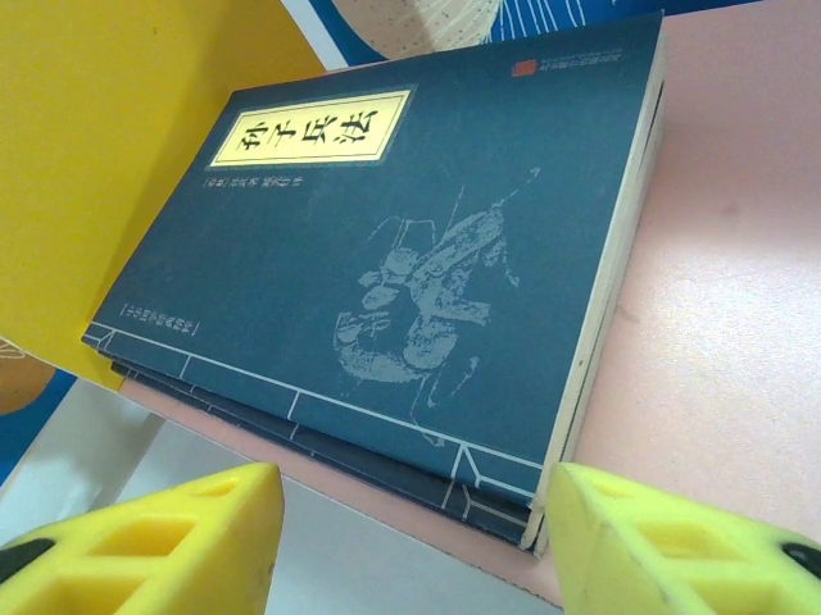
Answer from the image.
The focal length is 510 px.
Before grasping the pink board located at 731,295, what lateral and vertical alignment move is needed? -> That's 7.8 cm right and 1.9 cm up.
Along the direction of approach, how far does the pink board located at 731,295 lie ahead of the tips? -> Around 4.4 cm to go.
